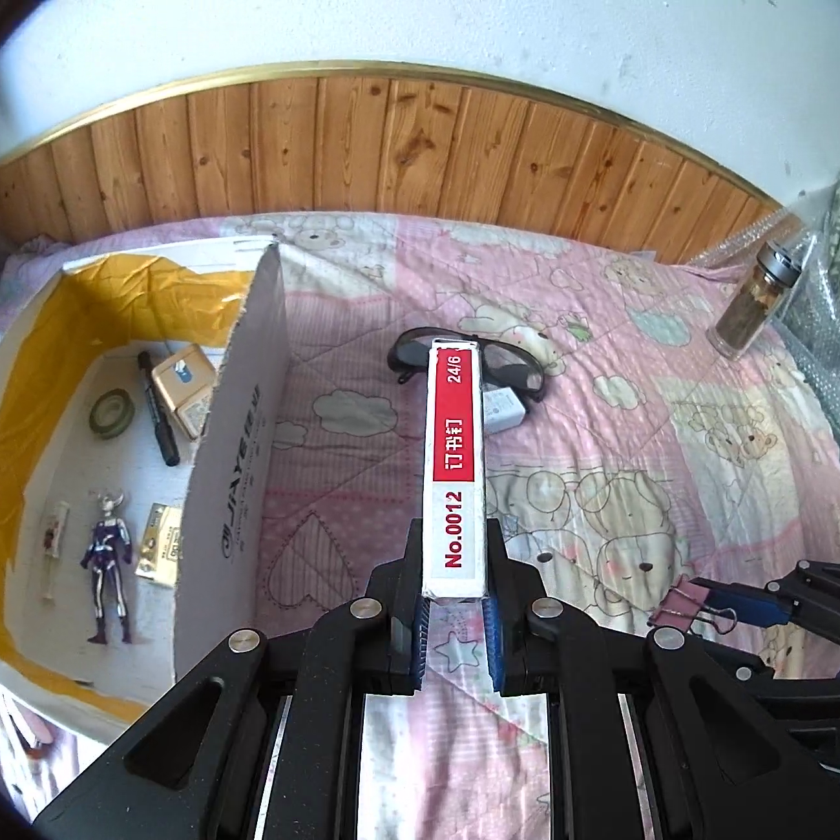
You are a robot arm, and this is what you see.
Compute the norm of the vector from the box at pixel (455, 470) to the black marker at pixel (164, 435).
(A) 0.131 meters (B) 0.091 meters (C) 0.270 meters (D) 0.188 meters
C
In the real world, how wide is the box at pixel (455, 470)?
0.014 meters.
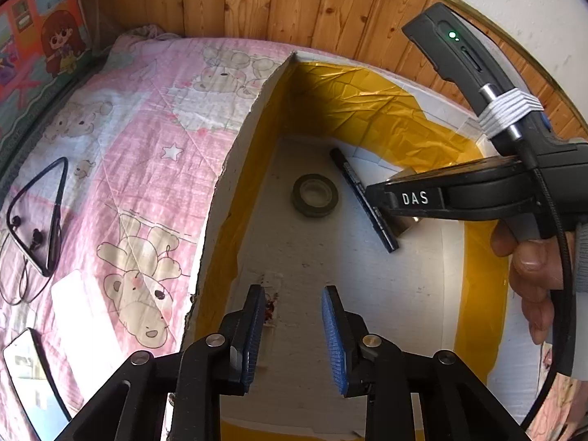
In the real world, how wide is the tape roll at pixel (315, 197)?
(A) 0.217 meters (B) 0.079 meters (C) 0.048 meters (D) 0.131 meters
C
